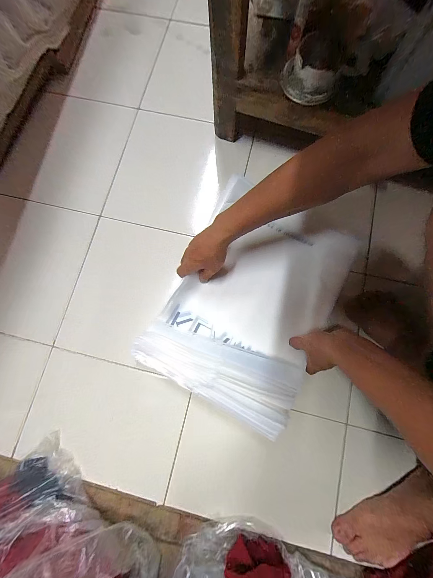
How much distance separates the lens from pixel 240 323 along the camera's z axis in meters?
0.47

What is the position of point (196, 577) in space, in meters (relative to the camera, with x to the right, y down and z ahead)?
(-0.031, 0.447, 0.358)

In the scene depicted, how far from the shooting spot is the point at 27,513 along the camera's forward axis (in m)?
0.38

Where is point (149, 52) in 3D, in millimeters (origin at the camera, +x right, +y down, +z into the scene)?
(-215, -762, 744)

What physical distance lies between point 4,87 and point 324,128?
0.74m

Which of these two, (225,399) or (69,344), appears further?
(69,344)

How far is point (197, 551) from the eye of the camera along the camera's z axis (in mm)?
379

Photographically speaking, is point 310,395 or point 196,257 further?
point 310,395

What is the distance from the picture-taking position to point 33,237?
2.271 feet

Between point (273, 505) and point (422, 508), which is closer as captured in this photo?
point (422, 508)

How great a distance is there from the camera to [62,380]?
1.551 ft

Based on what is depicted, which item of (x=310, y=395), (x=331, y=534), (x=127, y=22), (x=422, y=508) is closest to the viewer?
(x=422, y=508)

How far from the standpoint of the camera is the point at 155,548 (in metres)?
0.39

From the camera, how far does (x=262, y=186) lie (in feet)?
1.09

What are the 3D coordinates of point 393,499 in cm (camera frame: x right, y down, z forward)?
(29.5, 35.0, 38.5)

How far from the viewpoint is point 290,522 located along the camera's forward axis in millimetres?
404

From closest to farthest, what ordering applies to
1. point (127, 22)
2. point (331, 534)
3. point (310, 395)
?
point (331, 534) < point (310, 395) < point (127, 22)

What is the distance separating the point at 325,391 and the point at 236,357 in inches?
11.10

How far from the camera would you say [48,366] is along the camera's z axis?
46.9 centimetres

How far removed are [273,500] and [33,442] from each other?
1.500ft

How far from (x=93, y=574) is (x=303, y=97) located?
81.6cm

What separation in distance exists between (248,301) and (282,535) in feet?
1.35

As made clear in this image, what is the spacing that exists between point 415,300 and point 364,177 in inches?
12.31
